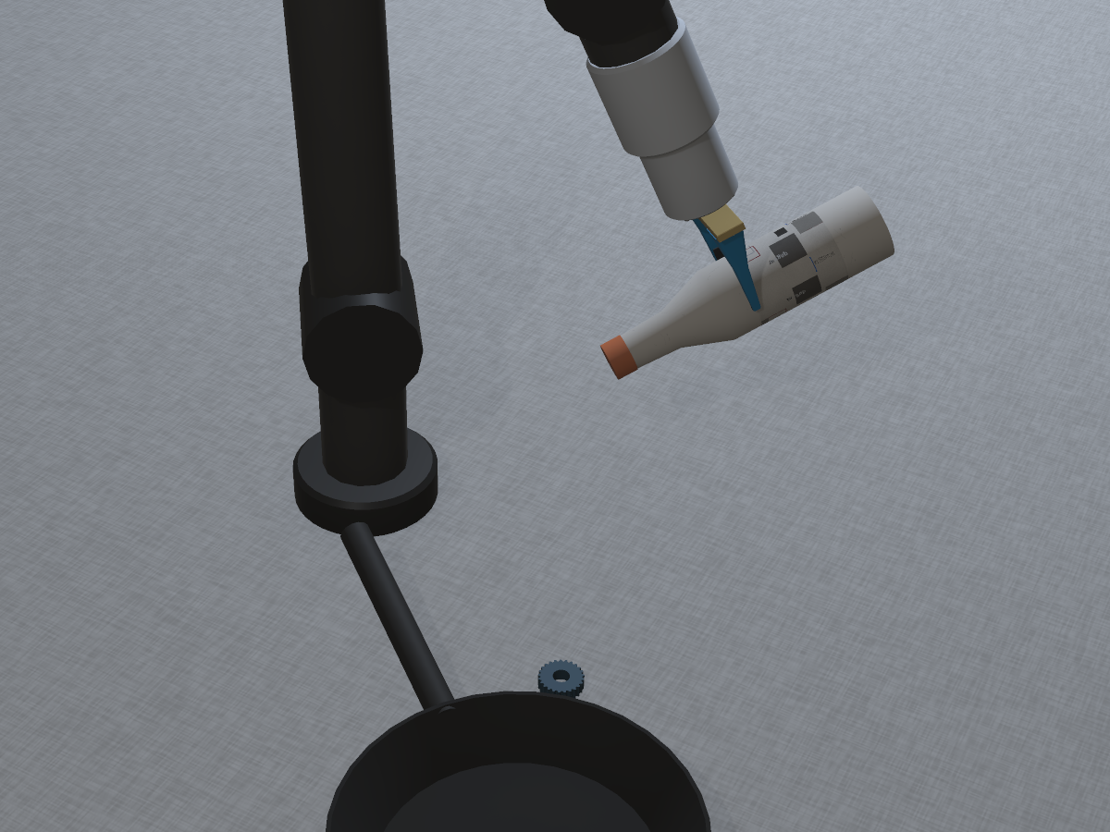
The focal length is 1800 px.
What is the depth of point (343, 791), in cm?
113.8
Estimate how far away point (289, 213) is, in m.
1.79
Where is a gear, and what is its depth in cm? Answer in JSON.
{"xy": [561, 673], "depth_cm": 128.1}
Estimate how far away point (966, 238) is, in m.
1.79
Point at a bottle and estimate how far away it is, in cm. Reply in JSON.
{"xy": [775, 276], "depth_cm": 134.9}
